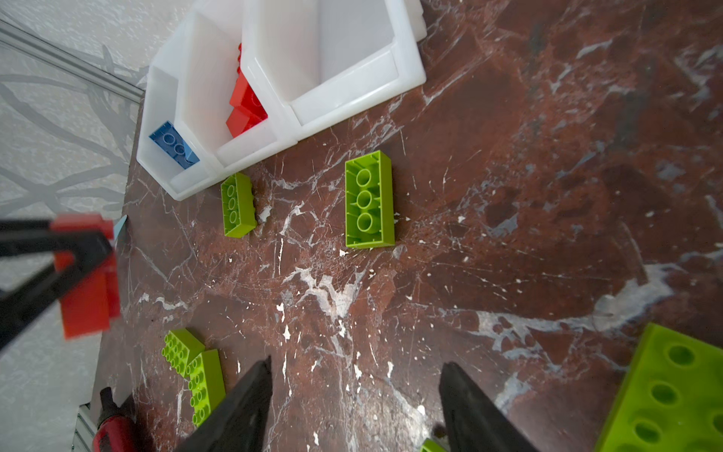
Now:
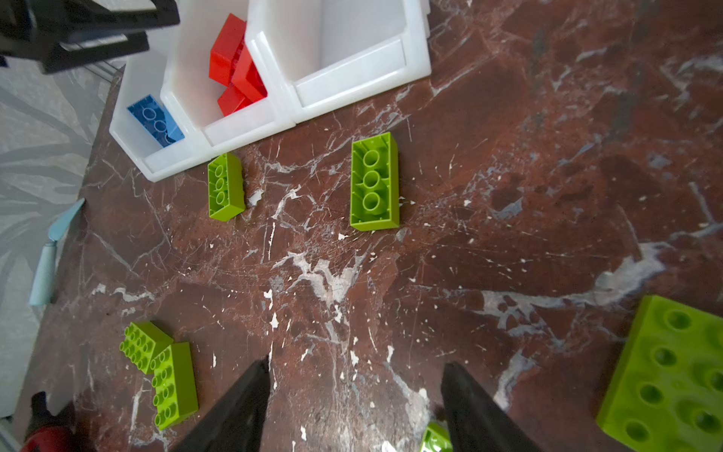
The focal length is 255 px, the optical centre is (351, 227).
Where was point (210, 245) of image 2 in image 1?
[229, 260]
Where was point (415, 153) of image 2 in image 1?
[409, 167]
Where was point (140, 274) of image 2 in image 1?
[175, 285]
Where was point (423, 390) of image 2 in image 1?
[421, 407]
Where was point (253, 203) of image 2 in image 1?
[263, 220]
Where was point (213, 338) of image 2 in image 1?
[237, 346]
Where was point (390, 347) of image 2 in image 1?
[390, 363]
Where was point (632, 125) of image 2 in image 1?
[639, 130]
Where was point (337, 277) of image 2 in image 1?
[340, 292]
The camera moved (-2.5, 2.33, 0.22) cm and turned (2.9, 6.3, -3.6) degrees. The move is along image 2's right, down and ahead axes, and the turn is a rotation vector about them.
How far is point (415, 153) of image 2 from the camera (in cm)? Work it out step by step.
Same point in image 1: (409, 167)
Lens distortion: small
Corrected for the turn = (409, 167) rotated by (-2.9, -6.3, 3.6) degrees = (383, 184)
Parallax in x = 383 - 415 = -32 px
Pixels from centre = 383 - 351 = 32 px
Depth = (focal length * move right - pixels from centre * move ahead) / parallax = (255 * (-2.5) - 32 * 0.22) / (-32) = (-637.5 - 7.04) / (-32) = -644.54 / (-32) = 20.1 cm
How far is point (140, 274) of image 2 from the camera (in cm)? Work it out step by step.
Same point in image 1: (175, 285)
Lens distortion: small
Corrected for the turn = (175, 285) rotated by (-2.9, -6.3, 3.6) degrees = (123, 291)
Parallax in x = 123 - 140 = -17 px
Pixels from centre = 123 - 351 = -228 px
Depth = (focal length * move right - pixels from centre * move ahead) / parallax = (255 * (-2.5) - (-228) * 0.22) / (-17) = (-637.5 - (-50.16)) / (-17) = -587.34 / (-17) = 34.5 cm
